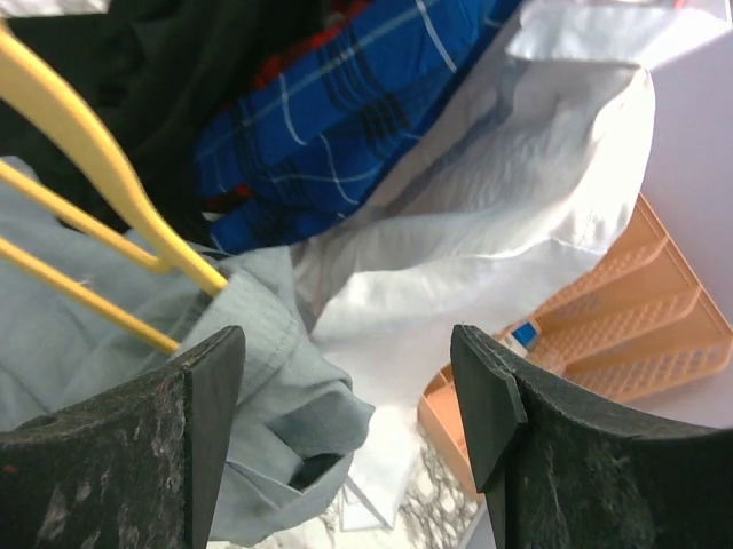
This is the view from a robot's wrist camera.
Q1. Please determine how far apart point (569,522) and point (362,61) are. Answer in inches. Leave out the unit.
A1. 10.8

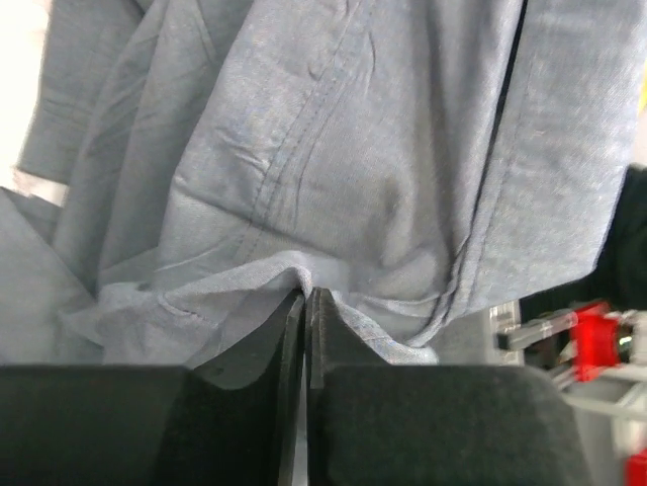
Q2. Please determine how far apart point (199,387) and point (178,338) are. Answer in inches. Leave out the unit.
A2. 5.6

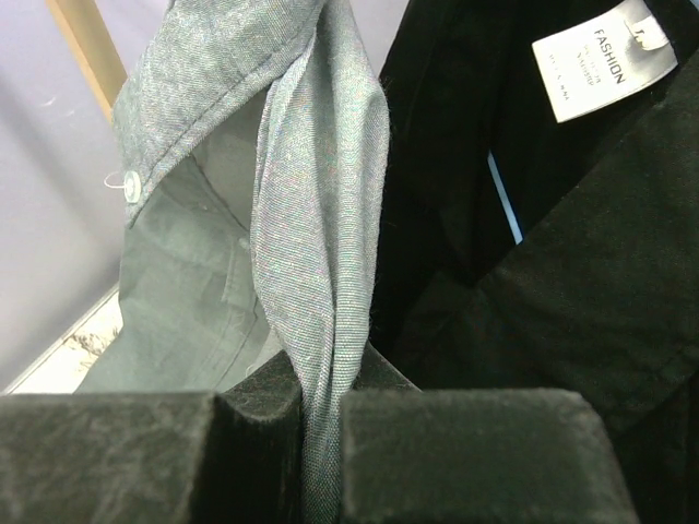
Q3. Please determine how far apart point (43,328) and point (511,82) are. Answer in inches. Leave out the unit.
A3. 24.6

